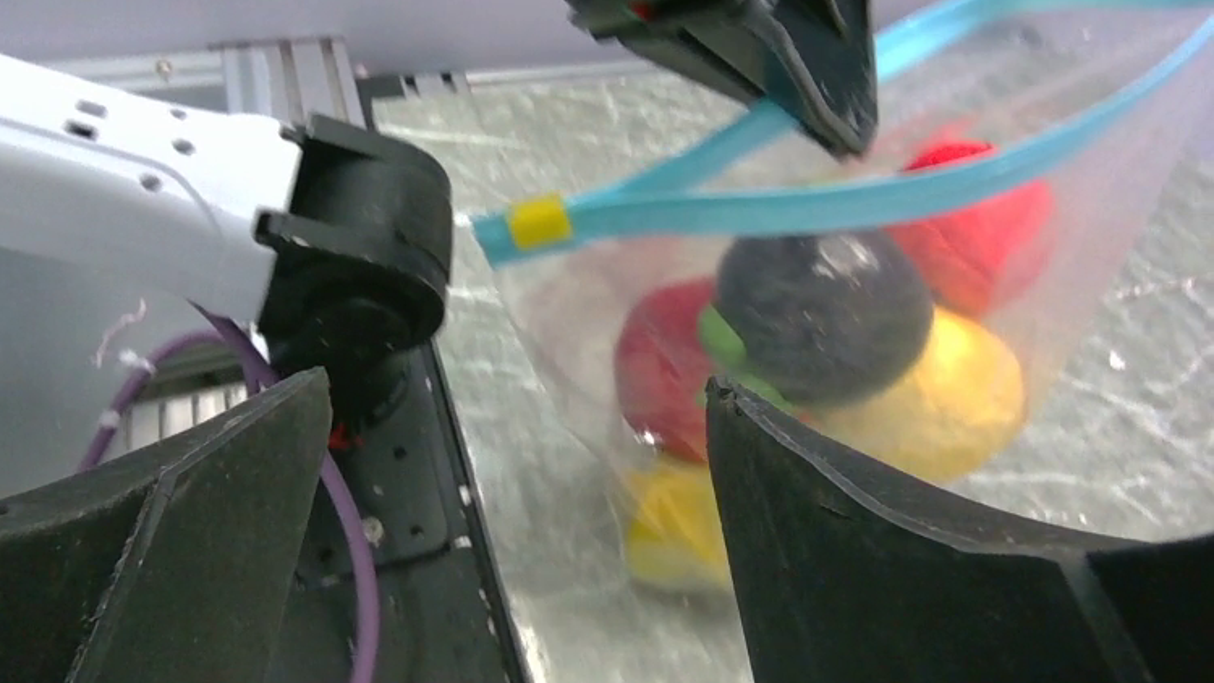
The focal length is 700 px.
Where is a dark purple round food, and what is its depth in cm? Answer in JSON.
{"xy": [821, 296], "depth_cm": 23.3}
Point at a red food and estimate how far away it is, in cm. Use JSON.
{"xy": [667, 377], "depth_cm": 27.0}
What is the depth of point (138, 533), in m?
0.080
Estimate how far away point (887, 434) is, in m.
0.245
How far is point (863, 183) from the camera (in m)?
0.197
